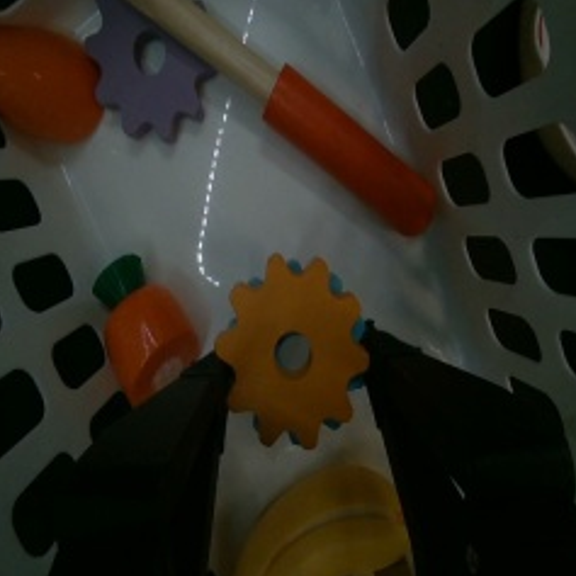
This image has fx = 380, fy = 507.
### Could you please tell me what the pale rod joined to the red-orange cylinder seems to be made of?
It seems to be wood.

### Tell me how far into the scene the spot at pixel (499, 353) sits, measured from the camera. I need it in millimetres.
170

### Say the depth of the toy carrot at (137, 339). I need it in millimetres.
159

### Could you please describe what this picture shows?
A dark gripper holds an orange and blue toothed piece inside a white basket with holes in its sides, alongside a purple toothed piece, a toy carrot, a yellow object, a rounded orange object and a pale rod with a red-orange cylinder on its end.

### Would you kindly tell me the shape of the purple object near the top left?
It is shaped like a gear, with teeth around its edge and a round hole in the middle.

